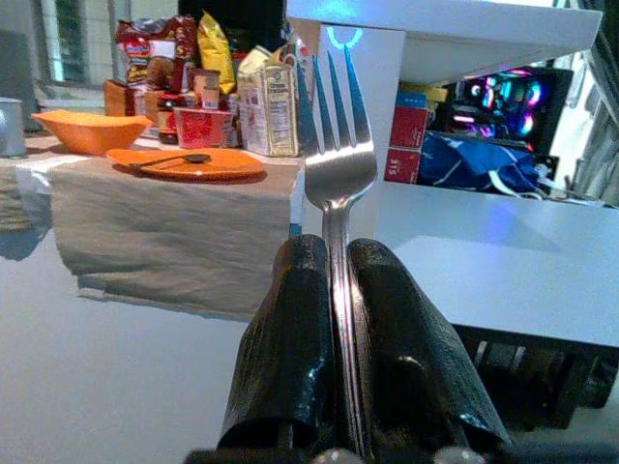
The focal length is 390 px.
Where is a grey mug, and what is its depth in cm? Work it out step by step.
Location: (12, 123)
Edge pixels: (13, 99), (13, 156)
Size in pixels = 156 - 99 = 57 px
Real size ≈ 8.1 cm
Distance from the camera = focal length · real size / size in pixels = 390 · 8.1 / 57 = 55.4 cm
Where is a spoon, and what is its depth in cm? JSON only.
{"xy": [196, 159], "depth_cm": 64.1}
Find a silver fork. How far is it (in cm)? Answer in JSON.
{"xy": [340, 173], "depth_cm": 12.0}
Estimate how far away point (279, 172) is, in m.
0.631
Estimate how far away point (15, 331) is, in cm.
63.1
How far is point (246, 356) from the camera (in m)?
0.066
